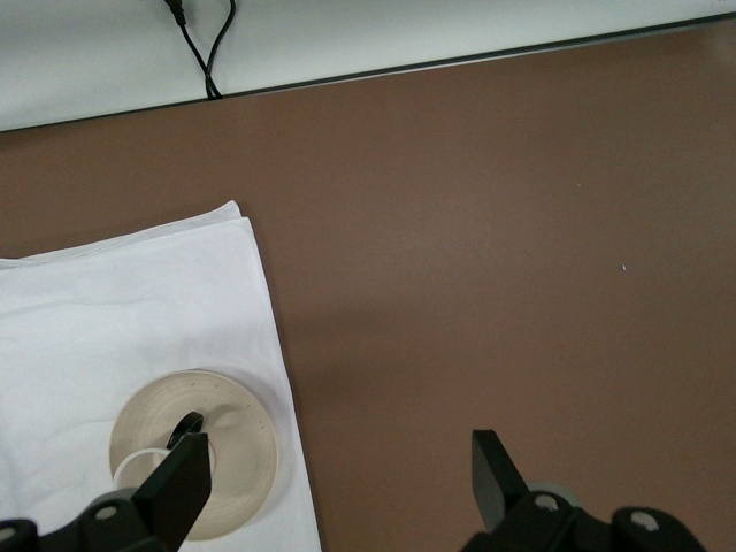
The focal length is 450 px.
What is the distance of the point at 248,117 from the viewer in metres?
0.613

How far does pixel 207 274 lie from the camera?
609 mm

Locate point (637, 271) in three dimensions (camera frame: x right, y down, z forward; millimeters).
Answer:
(362, -8, 599)

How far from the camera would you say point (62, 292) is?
612 mm

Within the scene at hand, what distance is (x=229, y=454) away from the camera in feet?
1.959

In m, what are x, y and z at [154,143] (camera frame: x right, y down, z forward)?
(-0.301, -0.188, 0.616)

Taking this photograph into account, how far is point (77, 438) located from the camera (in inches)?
23.99

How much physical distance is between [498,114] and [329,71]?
0.785ft

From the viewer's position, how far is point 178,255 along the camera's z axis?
0.611 m

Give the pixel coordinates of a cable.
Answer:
(209, 84)

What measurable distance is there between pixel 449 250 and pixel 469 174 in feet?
0.352

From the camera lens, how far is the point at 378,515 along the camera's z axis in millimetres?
605

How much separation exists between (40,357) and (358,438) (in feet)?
1.489

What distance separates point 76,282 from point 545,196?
0.657m

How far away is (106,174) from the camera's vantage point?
2.025 ft
